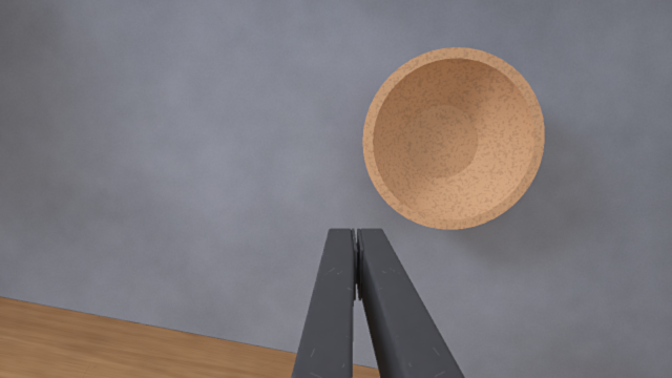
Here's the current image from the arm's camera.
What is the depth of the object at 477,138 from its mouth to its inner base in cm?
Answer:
2.0
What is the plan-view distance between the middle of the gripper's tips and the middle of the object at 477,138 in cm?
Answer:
6.6
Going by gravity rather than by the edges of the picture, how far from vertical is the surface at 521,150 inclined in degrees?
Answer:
38
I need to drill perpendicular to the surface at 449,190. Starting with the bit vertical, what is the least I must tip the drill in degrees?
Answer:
39
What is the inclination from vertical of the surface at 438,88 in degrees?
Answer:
50
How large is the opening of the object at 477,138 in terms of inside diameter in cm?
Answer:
7.9
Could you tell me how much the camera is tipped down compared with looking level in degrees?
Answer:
84
